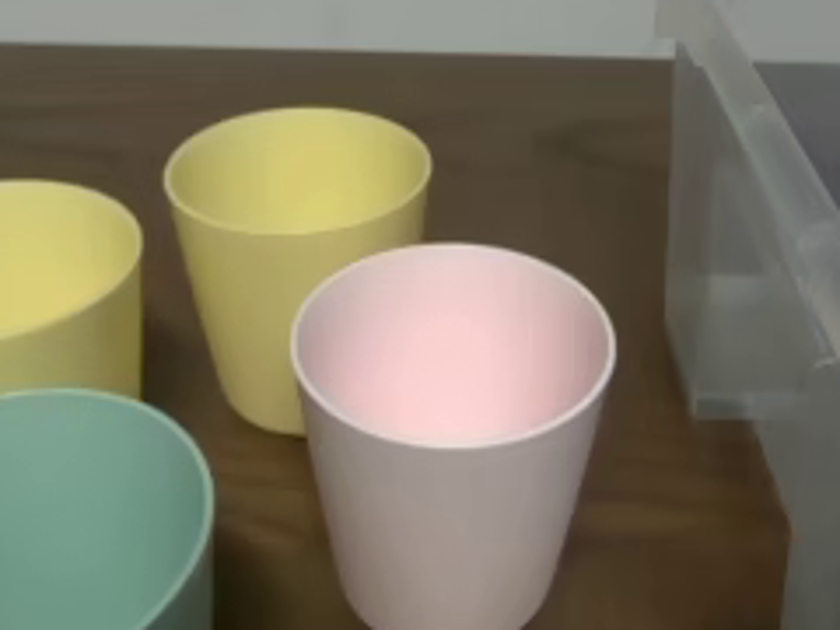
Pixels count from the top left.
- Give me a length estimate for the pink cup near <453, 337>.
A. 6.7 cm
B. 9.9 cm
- B
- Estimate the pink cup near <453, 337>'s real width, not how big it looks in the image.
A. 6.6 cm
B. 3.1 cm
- A
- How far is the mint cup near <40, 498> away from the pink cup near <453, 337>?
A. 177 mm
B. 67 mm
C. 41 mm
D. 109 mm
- D
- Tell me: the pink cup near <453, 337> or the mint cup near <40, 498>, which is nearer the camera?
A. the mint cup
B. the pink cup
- A
